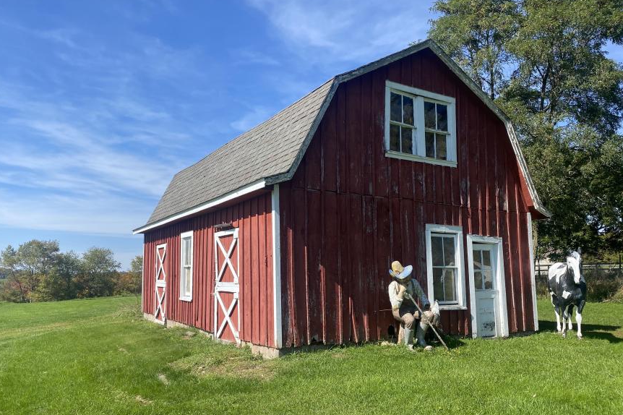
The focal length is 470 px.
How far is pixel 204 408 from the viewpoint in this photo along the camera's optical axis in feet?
17.5

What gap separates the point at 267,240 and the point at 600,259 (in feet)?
122

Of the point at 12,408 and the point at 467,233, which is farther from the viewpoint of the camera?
the point at 467,233

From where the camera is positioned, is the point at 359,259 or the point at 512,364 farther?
the point at 359,259

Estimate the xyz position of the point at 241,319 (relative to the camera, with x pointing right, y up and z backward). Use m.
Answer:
(-1.35, -2.14, -8.98)

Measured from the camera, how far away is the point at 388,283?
8.87 metres

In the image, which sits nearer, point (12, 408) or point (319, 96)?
point (12, 408)

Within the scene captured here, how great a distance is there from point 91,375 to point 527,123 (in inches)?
775

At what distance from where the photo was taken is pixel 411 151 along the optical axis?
384 inches

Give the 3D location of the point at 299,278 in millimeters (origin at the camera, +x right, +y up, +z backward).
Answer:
(-204, -1210, -7959)

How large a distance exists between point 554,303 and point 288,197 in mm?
6114

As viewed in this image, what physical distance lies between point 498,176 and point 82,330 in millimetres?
11963

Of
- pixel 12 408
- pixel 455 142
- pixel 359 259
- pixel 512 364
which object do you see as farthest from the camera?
pixel 455 142

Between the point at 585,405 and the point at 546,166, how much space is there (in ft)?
54.3

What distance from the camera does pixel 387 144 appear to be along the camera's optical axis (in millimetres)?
9355

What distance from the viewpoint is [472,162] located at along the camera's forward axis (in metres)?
10.4

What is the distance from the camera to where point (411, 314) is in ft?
26.4

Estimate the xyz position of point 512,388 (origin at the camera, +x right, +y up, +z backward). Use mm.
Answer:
(2451, -2205, -5705)

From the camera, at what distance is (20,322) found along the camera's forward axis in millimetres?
19081

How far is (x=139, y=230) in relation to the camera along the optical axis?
52.7ft

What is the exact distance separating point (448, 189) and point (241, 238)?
448 cm

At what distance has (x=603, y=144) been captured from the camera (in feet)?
68.9

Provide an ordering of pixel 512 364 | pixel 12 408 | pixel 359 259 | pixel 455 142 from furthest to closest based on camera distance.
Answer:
1. pixel 455 142
2. pixel 359 259
3. pixel 512 364
4. pixel 12 408
